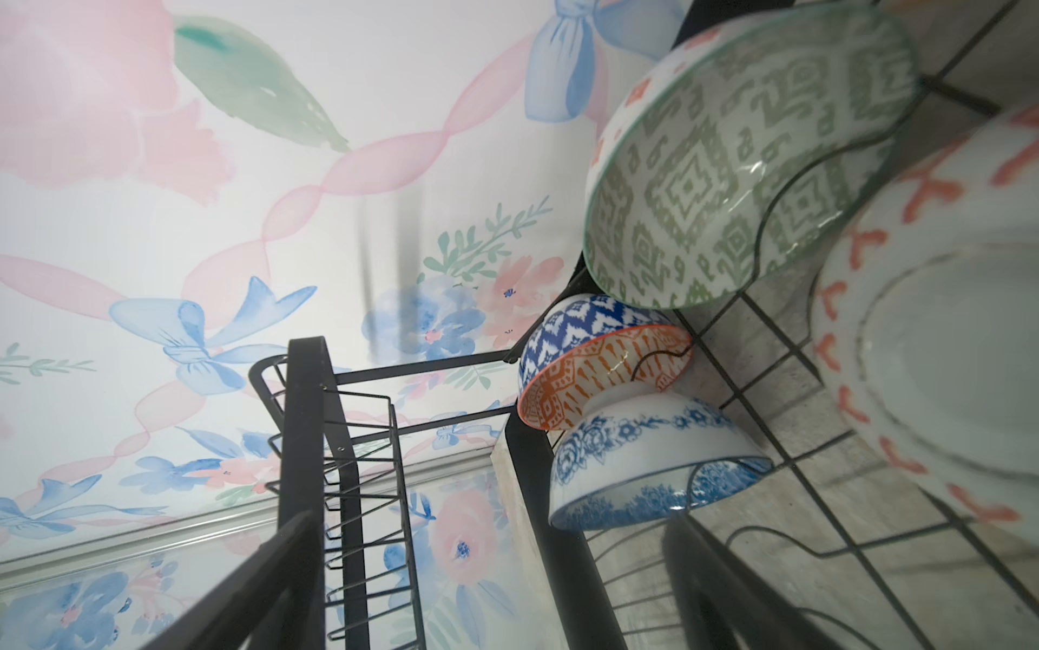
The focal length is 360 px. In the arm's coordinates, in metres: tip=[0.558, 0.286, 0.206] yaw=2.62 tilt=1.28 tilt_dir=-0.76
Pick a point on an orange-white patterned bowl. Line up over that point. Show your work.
Orange-white patterned bowl: at (593, 337)
Spot straight below the gripper: (884, 433)
Error right in the picture: about -0.088 m
Error up in the picture: about 0.020 m
Picture right, in the arm's axes = (cos(yaw), sin(yaw)) = (cos(2.62), sin(2.62)) = (-0.867, 0.498)
Picture up, in the arm's axes = (-sin(yaw), cos(yaw)) = (-0.498, -0.867)
Move = error right * picture right + error up * picture up = -0.088 * (-0.867, 0.498) + 0.020 * (-0.498, -0.867) = (0.066, -0.061) m
Goal = tip + move = (0.558, 0.286) + (0.066, -0.061) = (0.624, 0.225) m
Length of the move = sqrt(0.066^2 + (-0.061)^2) = 0.090 m
Lined up already (within 0.02 m)? 0.090 >= 0.02, so no
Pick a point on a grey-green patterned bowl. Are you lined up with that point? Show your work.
Grey-green patterned bowl: at (791, 82)
Spot straight below the gripper: (884, 433)
Error right in the picture: about -0.044 m
Error up in the picture: about 0.126 m
Picture right, in the arm's axes = (cos(yaw), sin(yaw)) = (cos(2.62), sin(2.62)) = (-0.867, 0.498)
Picture up, in the arm's axes = (-sin(yaw), cos(yaw)) = (-0.498, -0.867)
Move = error right * picture right + error up * picture up = -0.044 * (-0.867, 0.498) + 0.126 * (-0.498, -0.867) = (-0.025, -0.131) m
Goal = tip + move = (0.558, 0.286) + (-0.025, -0.131) = (0.533, 0.155) m
Length of the move = sqrt((-0.025)^2 + (-0.131)^2) = 0.133 m
Lined up (within 0.02 m)? 0.133 >= 0.02, so no
